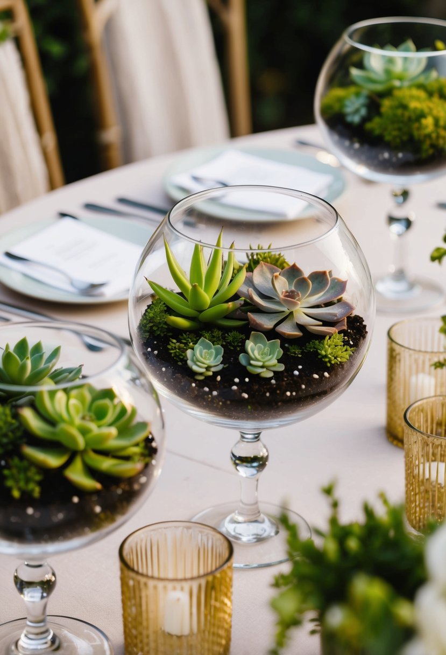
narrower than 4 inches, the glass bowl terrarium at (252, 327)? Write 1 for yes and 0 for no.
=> 0
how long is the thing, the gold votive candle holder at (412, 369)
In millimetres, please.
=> 115 millimetres
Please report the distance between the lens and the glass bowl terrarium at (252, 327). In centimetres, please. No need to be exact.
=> 99 centimetres
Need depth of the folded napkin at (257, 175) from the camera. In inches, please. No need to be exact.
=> 65 inches
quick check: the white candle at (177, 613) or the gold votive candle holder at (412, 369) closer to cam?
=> the white candle
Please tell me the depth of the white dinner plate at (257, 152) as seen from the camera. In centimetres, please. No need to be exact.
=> 176 centimetres
